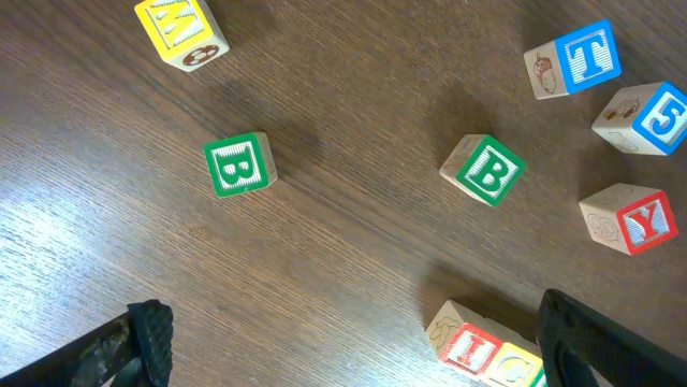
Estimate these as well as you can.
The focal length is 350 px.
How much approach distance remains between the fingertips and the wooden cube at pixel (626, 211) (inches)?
about 4.1 inches

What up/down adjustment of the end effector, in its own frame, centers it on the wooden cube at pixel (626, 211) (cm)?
down: 2.4 centimetres

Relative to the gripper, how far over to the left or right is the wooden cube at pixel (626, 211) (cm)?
right: 16.4 centimetres

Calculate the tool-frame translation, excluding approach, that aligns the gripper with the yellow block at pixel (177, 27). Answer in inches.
left: 3.3 inches; up: 2.8 inches

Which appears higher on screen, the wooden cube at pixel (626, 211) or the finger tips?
the wooden cube at pixel (626, 211)

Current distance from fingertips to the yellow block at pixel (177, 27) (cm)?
about 16.4 centimetres

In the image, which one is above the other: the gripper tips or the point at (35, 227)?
the point at (35, 227)

